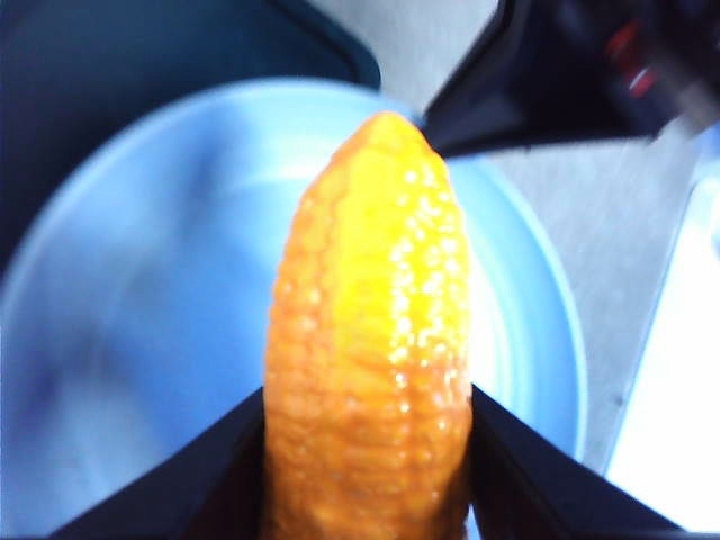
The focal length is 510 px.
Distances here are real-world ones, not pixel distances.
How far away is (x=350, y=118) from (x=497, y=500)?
0.167 meters

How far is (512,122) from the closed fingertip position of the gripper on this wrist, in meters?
0.101

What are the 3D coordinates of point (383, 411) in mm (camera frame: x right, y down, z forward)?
(2, 22, 82)

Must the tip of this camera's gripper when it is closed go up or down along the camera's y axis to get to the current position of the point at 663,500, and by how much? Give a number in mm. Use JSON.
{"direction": "down", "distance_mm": 110}

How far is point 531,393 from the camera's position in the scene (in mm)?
281

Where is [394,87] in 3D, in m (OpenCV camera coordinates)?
(0.015, -0.106, 0.294)

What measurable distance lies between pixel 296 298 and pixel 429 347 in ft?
0.081

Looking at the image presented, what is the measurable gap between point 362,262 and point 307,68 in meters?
0.217

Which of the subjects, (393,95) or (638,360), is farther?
(638,360)

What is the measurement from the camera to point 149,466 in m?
0.171

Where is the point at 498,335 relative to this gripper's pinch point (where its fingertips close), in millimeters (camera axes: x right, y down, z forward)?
(69, 6, 152)

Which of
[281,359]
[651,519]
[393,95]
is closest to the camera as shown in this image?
[651,519]

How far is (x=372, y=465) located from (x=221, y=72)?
230 millimetres

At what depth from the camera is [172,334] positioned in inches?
6.98

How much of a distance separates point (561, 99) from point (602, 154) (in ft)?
0.696

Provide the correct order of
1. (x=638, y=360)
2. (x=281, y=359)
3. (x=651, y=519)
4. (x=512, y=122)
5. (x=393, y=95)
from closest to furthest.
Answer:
1. (x=651, y=519)
2. (x=281, y=359)
3. (x=512, y=122)
4. (x=393, y=95)
5. (x=638, y=360)

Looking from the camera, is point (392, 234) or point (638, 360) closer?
point (392, 234)

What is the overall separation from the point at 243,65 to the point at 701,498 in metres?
0.376

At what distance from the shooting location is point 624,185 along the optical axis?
34.8cm

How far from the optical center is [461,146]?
18.2 centimetres

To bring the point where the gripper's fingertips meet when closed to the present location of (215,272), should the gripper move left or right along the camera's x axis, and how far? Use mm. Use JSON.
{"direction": "left", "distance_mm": 58}

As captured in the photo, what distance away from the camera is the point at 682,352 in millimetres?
338

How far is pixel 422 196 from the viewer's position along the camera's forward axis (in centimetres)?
9.2

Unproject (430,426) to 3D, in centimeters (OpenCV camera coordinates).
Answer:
(1.0, 2.6, 8.4)

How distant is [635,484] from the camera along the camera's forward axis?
306 millimetres

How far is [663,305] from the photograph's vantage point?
340 mm

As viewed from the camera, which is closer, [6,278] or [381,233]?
[381,233]
